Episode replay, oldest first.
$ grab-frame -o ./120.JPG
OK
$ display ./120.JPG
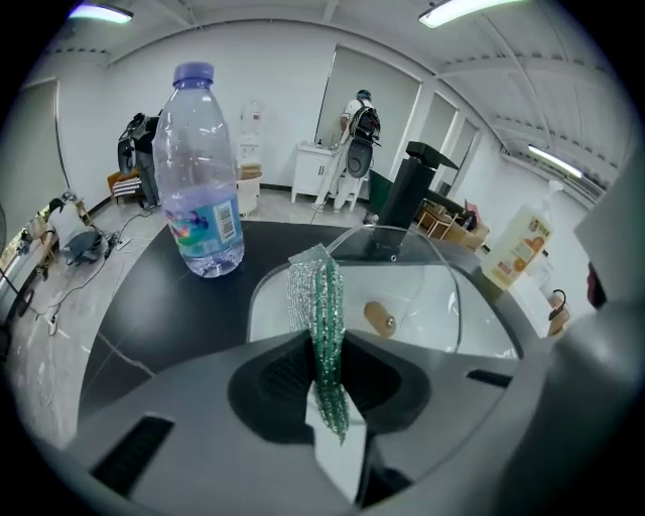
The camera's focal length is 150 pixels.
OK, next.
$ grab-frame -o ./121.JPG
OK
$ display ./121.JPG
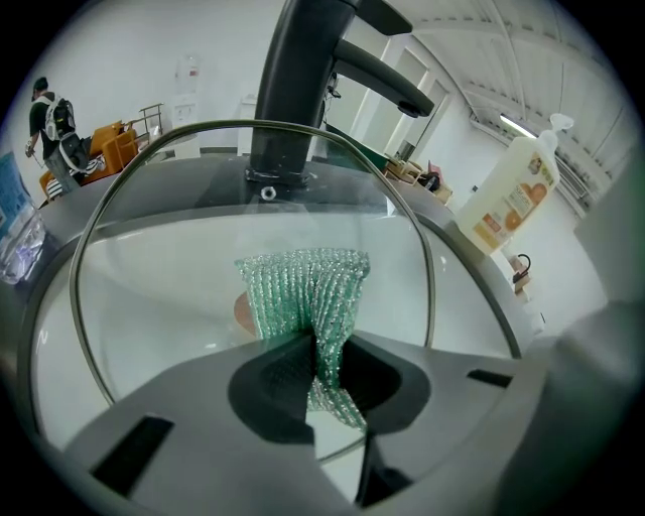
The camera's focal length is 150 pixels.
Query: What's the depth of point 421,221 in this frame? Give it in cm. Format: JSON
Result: {"answer_cm": 20.3}
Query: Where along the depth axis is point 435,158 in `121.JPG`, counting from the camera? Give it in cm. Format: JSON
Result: {"answer_cm": 281.3}
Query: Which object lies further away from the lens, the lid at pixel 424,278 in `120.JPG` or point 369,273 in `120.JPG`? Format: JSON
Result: {"answer": "lid at pixel 424,278 in `120.JPG`"}
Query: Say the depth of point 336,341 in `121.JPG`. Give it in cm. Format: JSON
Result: {"answer_cm": 8.9}
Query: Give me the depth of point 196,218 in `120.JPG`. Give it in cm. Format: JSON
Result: {"answer_cm": 9.9}
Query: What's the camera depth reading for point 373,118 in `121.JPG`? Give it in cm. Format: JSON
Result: {"answer_cm": 201.6}
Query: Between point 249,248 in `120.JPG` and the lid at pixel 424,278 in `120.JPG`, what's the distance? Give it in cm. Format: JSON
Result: {"answer_cm": 34.3}
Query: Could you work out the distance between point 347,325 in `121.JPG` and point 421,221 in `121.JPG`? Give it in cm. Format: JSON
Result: {"answer_cm": 19.9}
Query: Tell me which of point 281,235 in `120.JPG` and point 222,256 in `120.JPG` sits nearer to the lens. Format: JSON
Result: {"answer": "point 222,256 in `120.JPG`"}
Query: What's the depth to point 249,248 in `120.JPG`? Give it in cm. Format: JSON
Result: {"answer_cm": 19.5}
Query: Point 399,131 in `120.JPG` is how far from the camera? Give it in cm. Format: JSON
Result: {"answer_cm": 203.6}
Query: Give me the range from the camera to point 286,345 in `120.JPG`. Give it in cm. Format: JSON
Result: {"answer_cm": 7.1}
